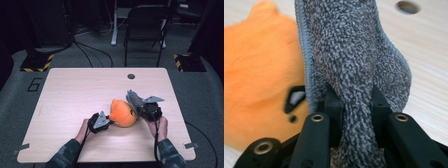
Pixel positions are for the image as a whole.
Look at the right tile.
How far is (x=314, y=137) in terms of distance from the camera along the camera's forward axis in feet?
0.192

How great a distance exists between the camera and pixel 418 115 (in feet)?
0.656

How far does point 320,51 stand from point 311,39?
0.53 inches

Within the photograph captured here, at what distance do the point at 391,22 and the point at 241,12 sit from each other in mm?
297

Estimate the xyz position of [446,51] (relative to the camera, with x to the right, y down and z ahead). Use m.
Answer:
(0.195, -0.057, 0.264)

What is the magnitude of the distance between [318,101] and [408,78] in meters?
0.091

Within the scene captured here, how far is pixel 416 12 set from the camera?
321 millimetres

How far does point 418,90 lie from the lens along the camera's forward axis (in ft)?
0.724

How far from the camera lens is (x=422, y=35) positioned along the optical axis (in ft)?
0.928

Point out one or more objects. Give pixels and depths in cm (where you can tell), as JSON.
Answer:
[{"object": "cloth", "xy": [353, 52], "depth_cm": 8.4}, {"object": "plush", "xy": [241, 91]}]

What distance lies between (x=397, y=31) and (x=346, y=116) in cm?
26.5

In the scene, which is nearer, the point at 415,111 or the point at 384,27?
the point at 415,111

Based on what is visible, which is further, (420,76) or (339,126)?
(420,76)

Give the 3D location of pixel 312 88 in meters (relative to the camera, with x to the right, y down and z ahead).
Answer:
(-0.014, 0.003, 0.091)

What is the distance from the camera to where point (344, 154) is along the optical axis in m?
0.071

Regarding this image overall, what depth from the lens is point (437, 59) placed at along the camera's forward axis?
0.829 feet

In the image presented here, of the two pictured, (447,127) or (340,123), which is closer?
(340,123)

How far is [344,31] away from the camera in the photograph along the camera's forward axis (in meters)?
0.089
